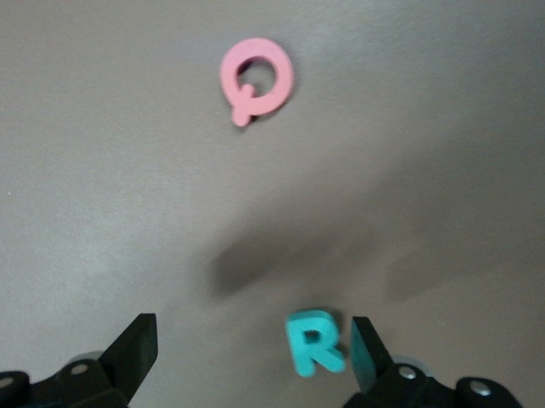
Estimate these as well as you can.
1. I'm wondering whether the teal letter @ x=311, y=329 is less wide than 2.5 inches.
yes
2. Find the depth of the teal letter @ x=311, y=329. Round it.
7 inches
